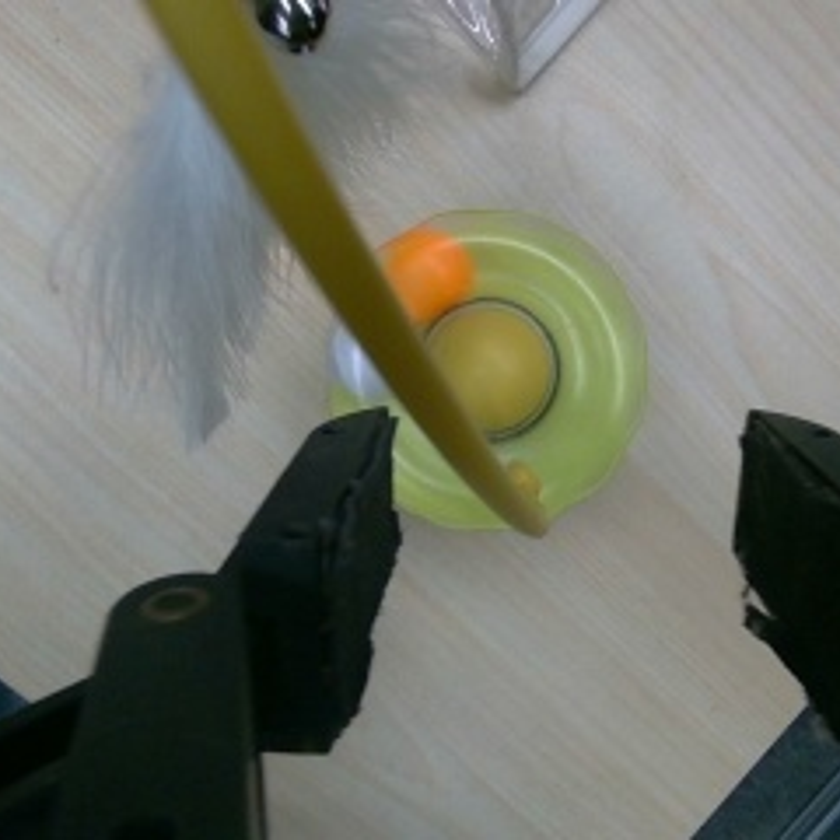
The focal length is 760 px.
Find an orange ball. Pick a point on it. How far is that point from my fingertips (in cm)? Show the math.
Where the fingertips would meet: at (559, 464), depth ≈ 11.2 cm
Orange ball: at (425, 257), depth ≈ 19.4 cm
Ahead = object depth − fingertip depth = 19.4 − 11.2 = 8.2 cm
Right of the fingertips ≈ -2.8 cm
Down from the fingertips ≈ -4.8 cm
Distance = √(ahead² + right² + down²) = √(8.2² + (-2.8)² + (-4.8)²) = 9.9 cm
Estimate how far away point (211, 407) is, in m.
0.241
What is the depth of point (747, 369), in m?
0.269
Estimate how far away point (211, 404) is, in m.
0.241
